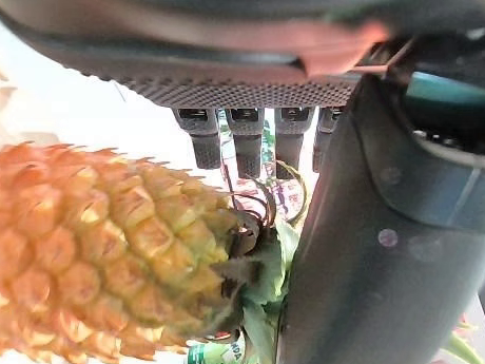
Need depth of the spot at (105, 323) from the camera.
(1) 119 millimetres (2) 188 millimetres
1
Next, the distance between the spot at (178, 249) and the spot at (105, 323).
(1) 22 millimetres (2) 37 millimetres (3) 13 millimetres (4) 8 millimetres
2
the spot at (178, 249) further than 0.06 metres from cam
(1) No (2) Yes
2
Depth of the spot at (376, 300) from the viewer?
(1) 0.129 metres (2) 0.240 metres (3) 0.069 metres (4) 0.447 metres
3
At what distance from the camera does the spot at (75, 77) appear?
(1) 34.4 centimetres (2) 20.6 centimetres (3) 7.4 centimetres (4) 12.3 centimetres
1
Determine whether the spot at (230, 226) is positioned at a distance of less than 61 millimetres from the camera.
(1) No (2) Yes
1
